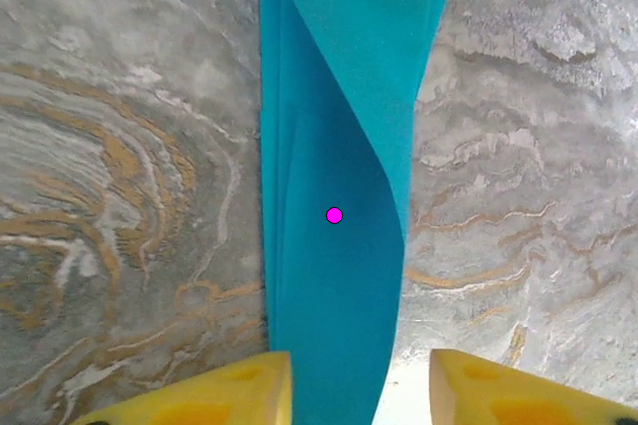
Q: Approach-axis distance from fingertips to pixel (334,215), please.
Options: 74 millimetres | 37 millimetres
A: 37 millimetres
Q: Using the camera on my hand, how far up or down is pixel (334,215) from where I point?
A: up by 18 millimetres
